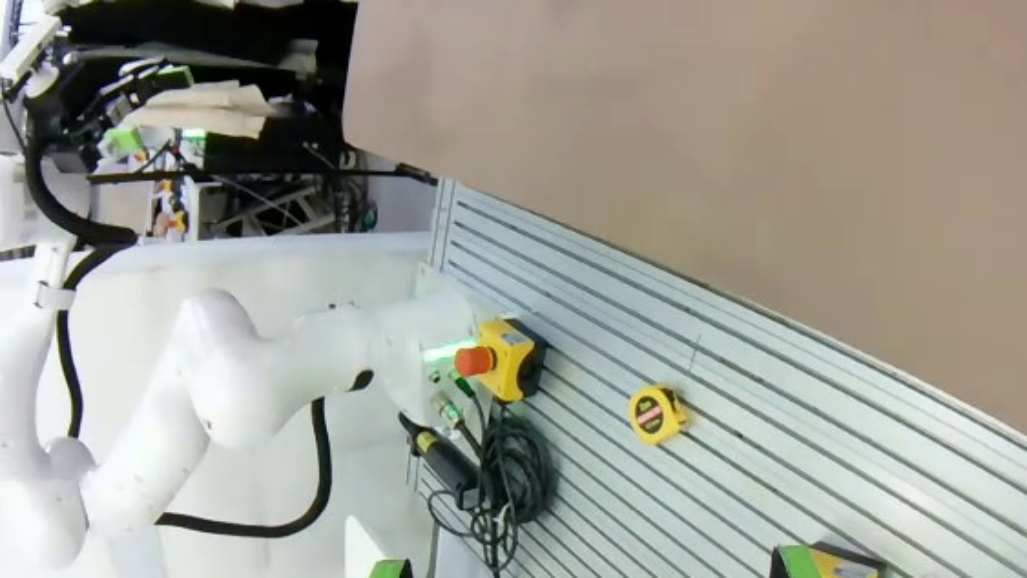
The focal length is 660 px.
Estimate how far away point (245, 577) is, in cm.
206.4
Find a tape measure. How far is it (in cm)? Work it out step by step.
Location: (657, 412)
Edge pixels: (642, 387), (670, 438)
Size in the image = √((670 − 642)² + (438 − 387)²) = 58 px
True size ≈ 6.0 cm
Depth = focal length × true size / size in the image = 660 × 6.0 / 58 = 68.3 cm
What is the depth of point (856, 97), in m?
0.357
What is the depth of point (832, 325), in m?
0.397
